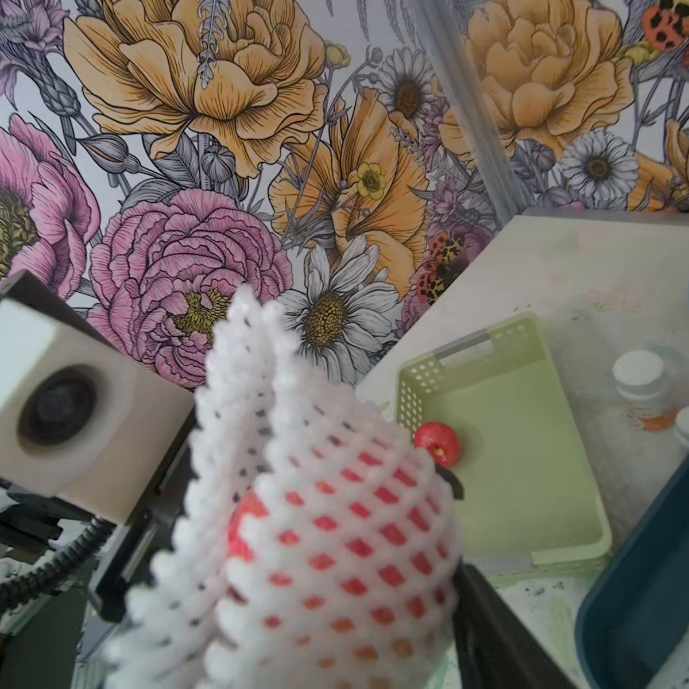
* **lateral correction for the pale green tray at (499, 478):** Right
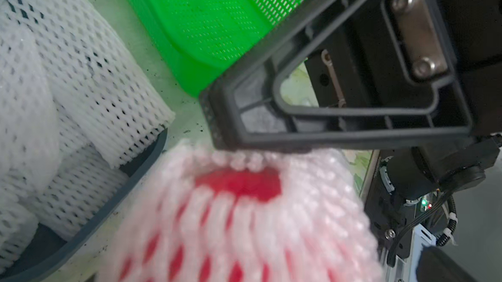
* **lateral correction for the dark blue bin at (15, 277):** Left
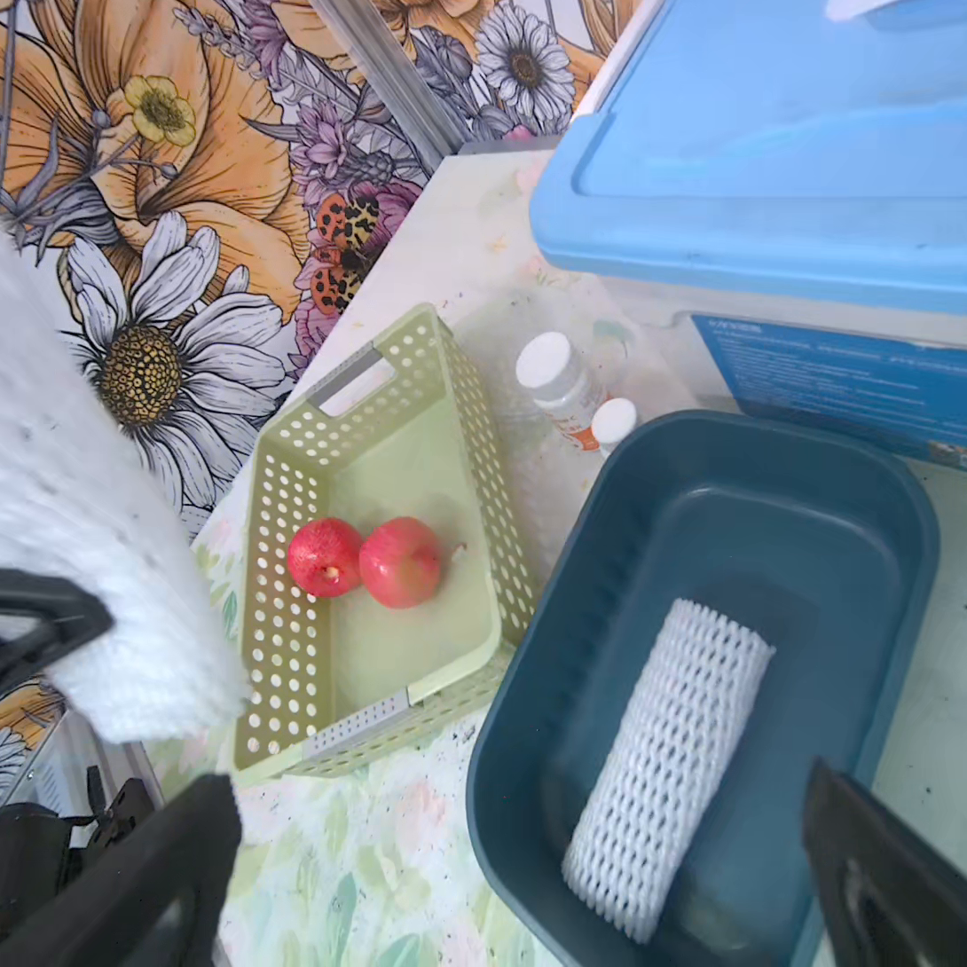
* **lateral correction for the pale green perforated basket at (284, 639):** Left
